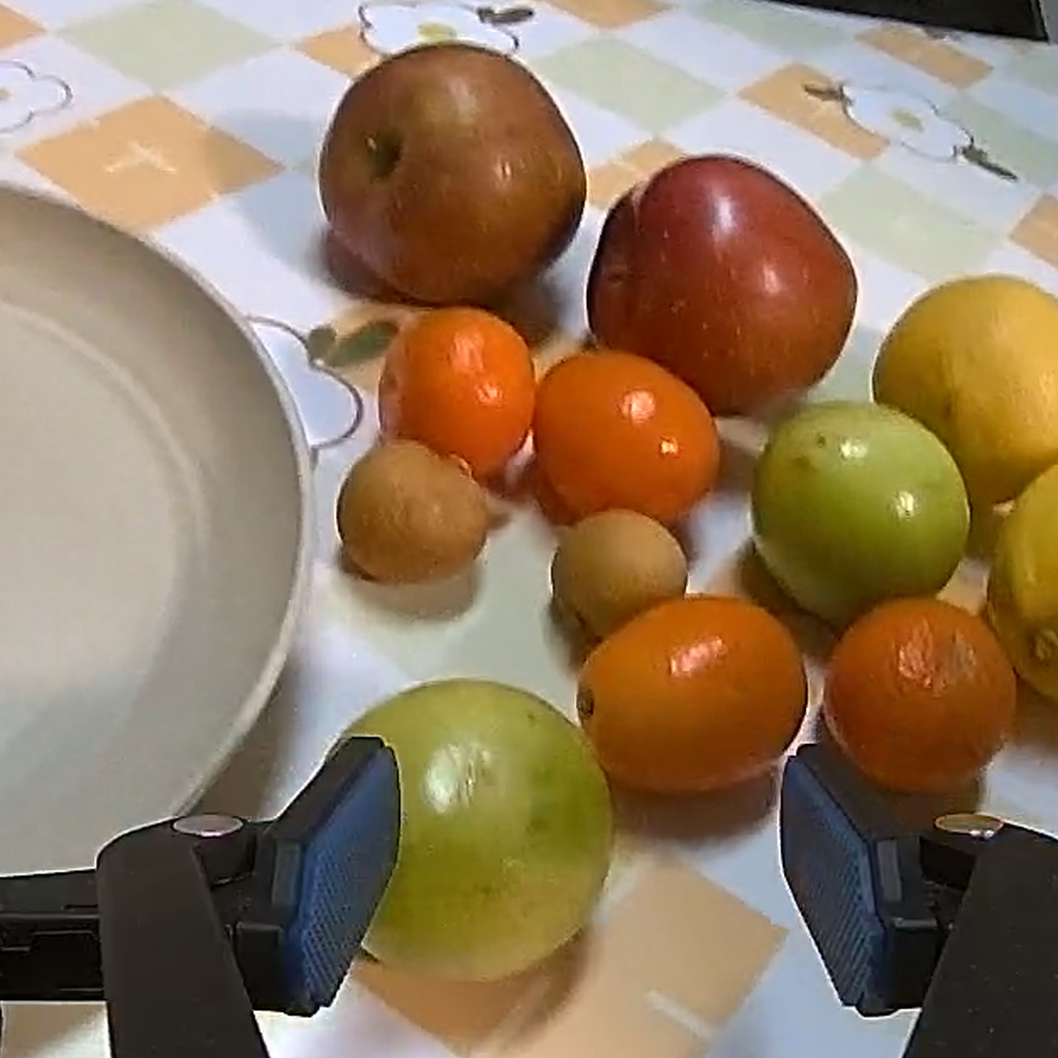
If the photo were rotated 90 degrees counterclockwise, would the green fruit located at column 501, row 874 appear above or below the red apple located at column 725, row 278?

below

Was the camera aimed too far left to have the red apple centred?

yes

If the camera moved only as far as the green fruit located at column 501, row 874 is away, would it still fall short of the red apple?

yes

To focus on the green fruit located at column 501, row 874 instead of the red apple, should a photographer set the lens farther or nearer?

nearer

